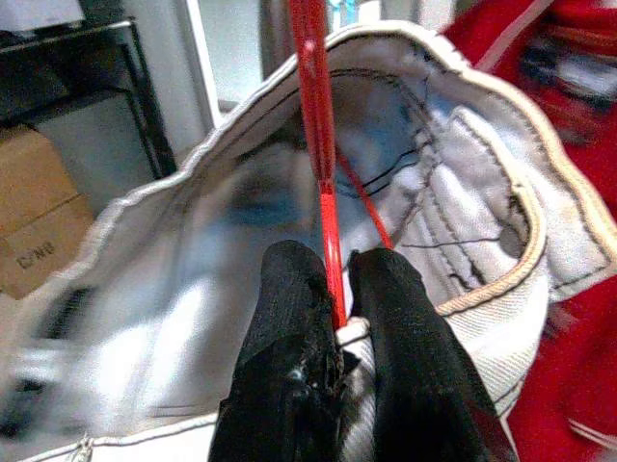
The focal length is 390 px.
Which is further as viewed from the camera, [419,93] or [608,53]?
[608,53]

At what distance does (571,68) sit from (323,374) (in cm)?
33.1

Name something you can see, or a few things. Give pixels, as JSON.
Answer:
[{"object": "red hanger", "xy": [318, 145]}]

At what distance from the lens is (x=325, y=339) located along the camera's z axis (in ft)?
0.211

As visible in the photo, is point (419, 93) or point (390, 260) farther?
point (419, 93)

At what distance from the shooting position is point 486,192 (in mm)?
114

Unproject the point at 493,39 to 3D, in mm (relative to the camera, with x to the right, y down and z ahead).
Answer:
(154, -156, 319)

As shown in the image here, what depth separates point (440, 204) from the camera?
0.136 meters

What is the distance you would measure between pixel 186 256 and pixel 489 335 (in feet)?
0.408

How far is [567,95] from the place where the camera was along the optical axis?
11.53 inches

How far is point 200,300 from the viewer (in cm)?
17.0

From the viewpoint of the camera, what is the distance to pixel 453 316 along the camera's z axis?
8.3 centimetres

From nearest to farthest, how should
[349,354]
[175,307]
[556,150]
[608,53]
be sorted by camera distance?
[349,354]
[556,150]
[175,307]
[608,53]

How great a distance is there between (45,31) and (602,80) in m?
1.322

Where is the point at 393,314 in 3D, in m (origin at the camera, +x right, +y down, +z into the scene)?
(0.016, 0.016, 0.070)

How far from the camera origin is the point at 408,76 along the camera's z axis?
0.132 m

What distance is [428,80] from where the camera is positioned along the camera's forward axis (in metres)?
0.127

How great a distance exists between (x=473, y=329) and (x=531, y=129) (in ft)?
0.207
